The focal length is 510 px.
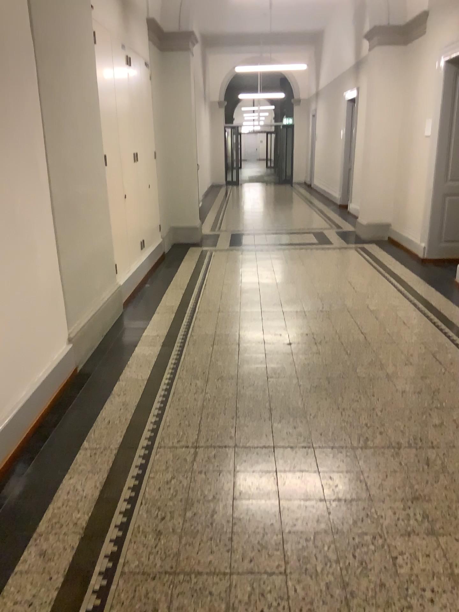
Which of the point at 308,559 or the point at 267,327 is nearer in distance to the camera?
the point at 308,559

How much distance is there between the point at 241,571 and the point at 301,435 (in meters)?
0.99

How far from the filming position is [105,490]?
2.34 meters

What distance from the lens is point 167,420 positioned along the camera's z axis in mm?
2945

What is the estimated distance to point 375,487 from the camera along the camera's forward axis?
232 centimetres

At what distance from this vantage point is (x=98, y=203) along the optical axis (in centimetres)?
423

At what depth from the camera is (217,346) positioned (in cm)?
404

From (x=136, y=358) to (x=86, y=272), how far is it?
0.78 meters

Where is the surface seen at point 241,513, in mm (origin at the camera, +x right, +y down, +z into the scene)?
(55, 912, 2158)

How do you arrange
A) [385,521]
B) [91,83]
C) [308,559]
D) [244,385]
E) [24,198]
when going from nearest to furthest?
1. [308,559]
2. [385,521]
3. [24,198]
4. [244,385]
5. [91,83]

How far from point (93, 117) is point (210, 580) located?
3.55 metres

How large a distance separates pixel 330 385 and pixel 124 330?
6.40 ft

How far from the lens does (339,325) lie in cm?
442

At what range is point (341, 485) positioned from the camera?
2336 mm

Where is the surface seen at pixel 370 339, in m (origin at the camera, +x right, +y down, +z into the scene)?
(1.15, 0.32, 4.10)

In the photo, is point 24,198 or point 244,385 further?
point 244,385

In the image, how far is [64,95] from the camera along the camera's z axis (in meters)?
3.47

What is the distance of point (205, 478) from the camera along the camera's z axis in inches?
94.7

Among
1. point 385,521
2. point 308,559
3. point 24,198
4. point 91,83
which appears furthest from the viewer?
point 91,83

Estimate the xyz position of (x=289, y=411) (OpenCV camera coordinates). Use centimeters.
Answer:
(36, 66, 302)

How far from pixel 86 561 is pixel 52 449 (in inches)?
33.3

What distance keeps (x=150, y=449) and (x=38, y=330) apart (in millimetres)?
976

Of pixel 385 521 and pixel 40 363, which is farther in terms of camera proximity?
pixel 40 363
